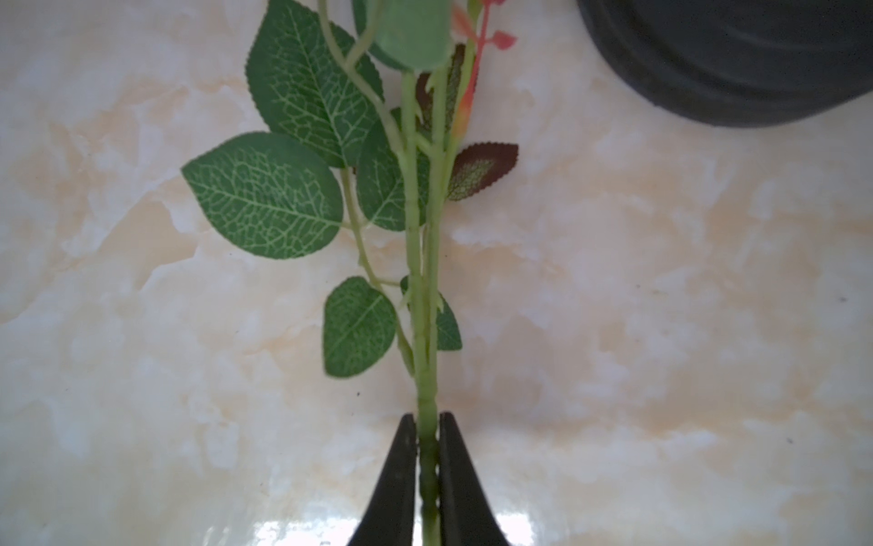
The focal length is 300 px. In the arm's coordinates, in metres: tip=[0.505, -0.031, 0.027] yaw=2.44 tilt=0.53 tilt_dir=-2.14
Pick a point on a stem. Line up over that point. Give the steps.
Stem: pixel (377, 283)
Spot straight below the gripper: (428, 435)
Error right in the picture ≈ -0.019 m
Error up in the picture ≈ 0.044 m
Picture right, in the arm's axes = (cos(yaw), sin(yaw)) = (cos(2.44), sin(2.44)) = (-0.764, 0.645)
Picture up, in the arm's axes = (-sin(yaw), cos(yaw)) = (-0.645, -0.764)
Move = error right × picture right + error up × picture up = -0.019 × (-0.764, 0.645) + 0.044 × (-0.645, -0.764) = (-0.014, -0.046) m
Target = tip + move = (0.505, -0.031) + (-0.014, -0.046) = (0.491, -0.077) m
Length of the move = √((-0.014)² + (-0.046)²) = 0.048 m
Already lined up (within 0.02 m)? 0.048 ≥ 0.02, so no
